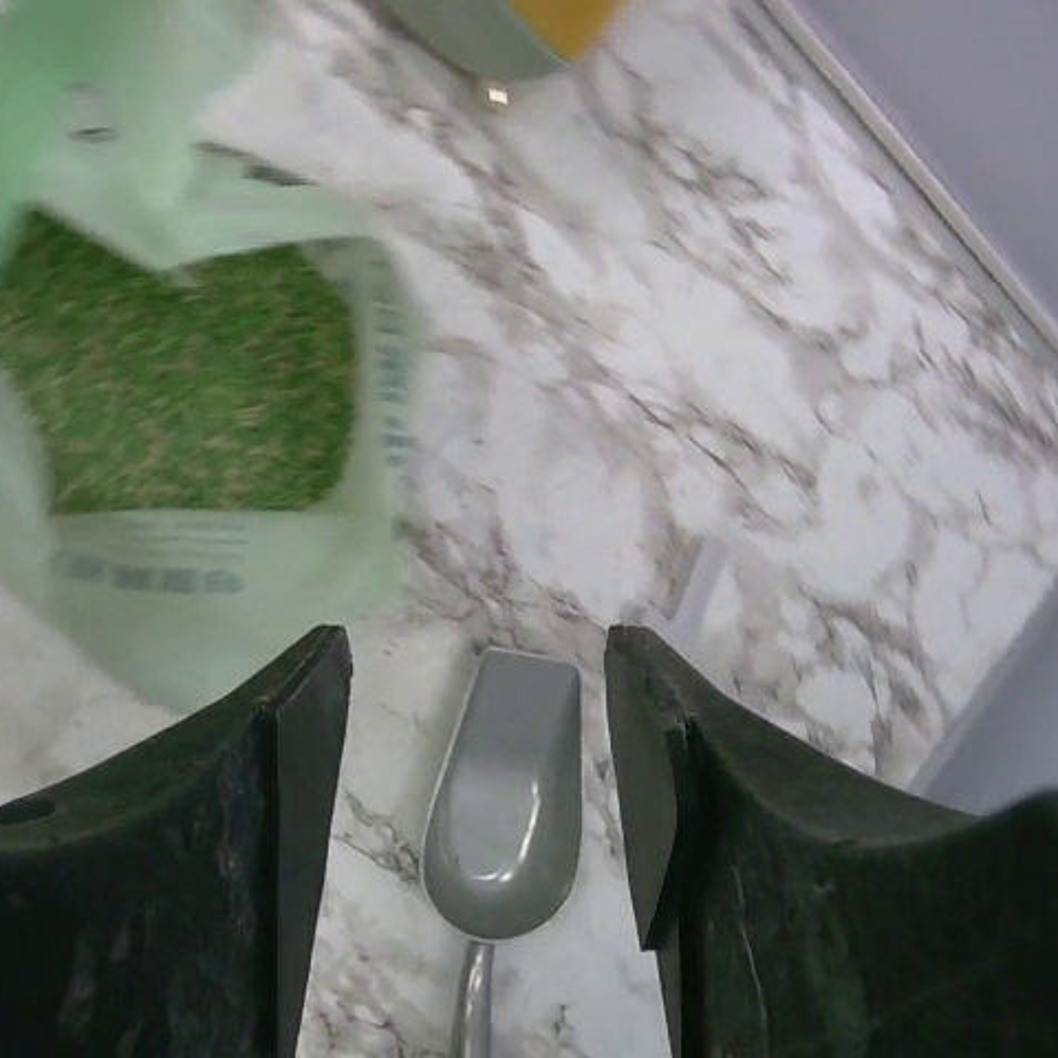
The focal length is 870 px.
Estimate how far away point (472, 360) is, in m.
0.474
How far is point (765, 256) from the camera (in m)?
0.526
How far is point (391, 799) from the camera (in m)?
0.445
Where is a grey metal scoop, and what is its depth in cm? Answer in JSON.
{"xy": [505, 814], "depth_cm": 45.9}
